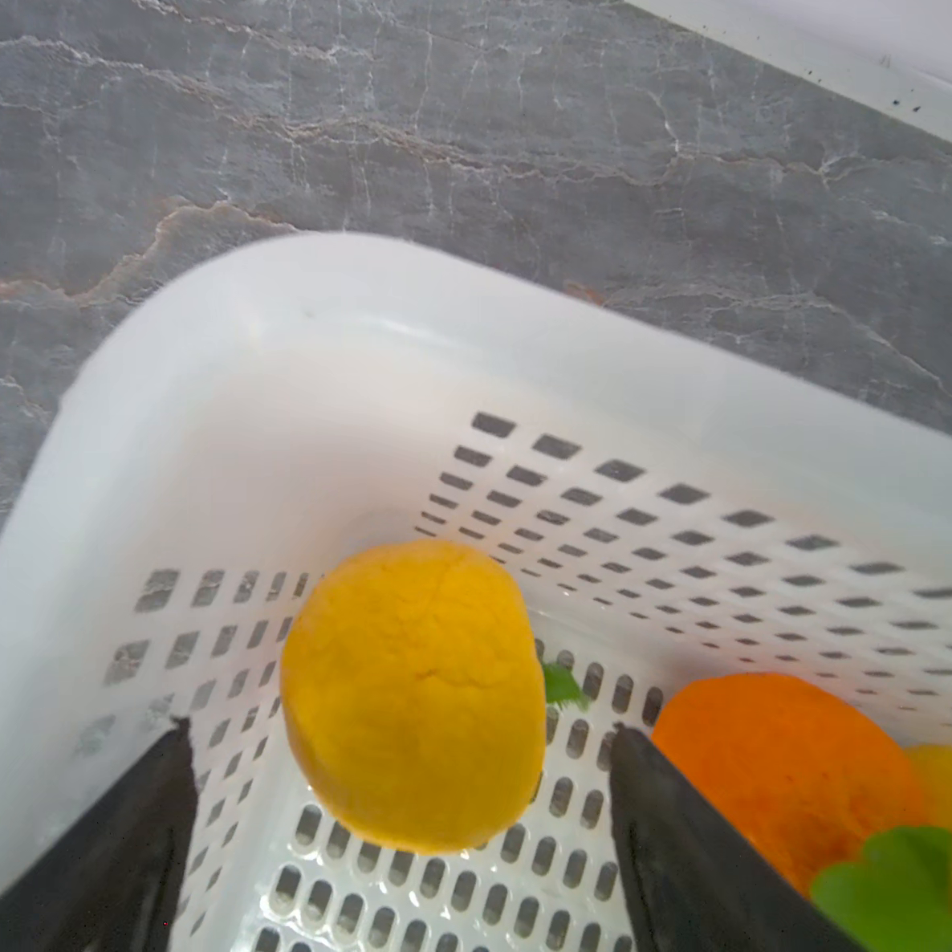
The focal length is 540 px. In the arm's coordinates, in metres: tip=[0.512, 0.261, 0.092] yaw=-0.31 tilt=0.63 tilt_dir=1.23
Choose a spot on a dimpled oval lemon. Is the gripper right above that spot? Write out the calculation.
Dimpled oval lemon: at (411, 673)
Where the gripper would land: (394, 740)
Offset right in the picture ≈ 0.004 m
Offset up in the picture ≈ 0.012 m
Picture right, in the arm's axes = (cos(yaw), sin(yaw)) = (cos(-0.31), sin(-0.31)) = (0.952, -0.305)
Picture up, in the arm's axes = (-sin(yaw), cos(yaw)) = (0.305, 0.952)
Move = offset right * picture right + offset up * picture up = 0.004 * (0.952, -0.305) + 0.012 * (0.305, 0.952) = (0.007, 0.010) m
Goal = tip + move = (0.512, 0.261) + (0.007, 0.010) = (0.519, 0.271) m
Length of the move = sqrt(0.007^2 + 0.010^2) = 0.012 m
Lined up (within 0.02 m)? 0.012 < 0.02, so yes
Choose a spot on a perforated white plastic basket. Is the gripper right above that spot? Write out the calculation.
Perforated white plastic basket: at (347, 392)
Where the gripper would land: (394, 740)
Offset right in the picture ≈ -0.008 m
Offset up in the picture ≈ 0.057 m
Picture right, in the arm's axes = (cos(yaw), sin(yaw)) = (cos(-0.31), sin(-0.31)) = (0.952, -0.305)
Picture up, in the arm's axes = (-sin(yaw), cos(yaw)) = (0.305, 0.952)
Move = offset right * picture right + offset up * picture up = -0.008 * (0.952, -0.305) + 0.057 * (0.305, 0.952) = (0.010, 0.057) m
Goal = tip + move = (0.512, 0.261) + (0.010, 0.057) = (0.522, 0.318) m
Length of the move = sqrt(0.010^2 + 0.057^2) = 0.058 m
Lined up (within 0.02 m)? 0.058 >= 0.02, so no
